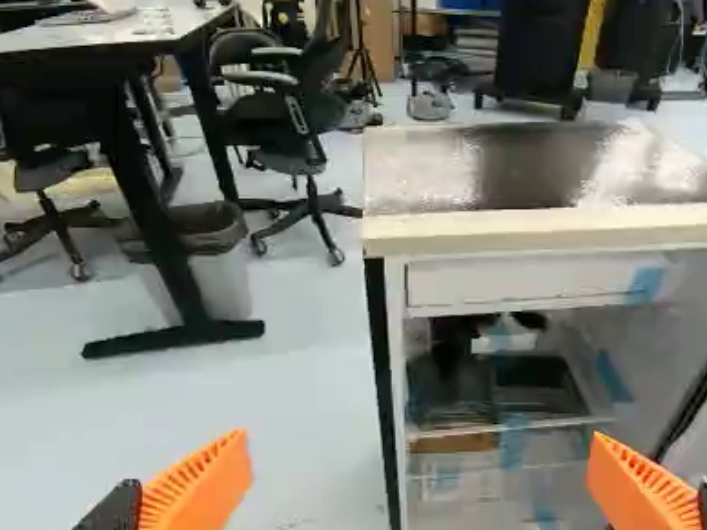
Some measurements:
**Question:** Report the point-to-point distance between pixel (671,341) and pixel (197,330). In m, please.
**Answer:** 1.28 metres or so.

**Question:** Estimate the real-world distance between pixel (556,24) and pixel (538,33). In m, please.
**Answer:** Close to 0.15 metres.

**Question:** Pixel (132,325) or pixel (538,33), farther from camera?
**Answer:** My answer is pixel (538,33).

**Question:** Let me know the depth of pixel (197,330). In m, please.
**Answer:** 1.43 metres or so.

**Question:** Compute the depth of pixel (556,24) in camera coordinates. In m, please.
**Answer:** Its depth is about 3.58 metres.

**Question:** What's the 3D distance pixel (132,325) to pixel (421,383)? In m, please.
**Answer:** They're about 1.12 metres apart.

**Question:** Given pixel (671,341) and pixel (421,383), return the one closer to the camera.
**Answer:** It's pixel (671,341).

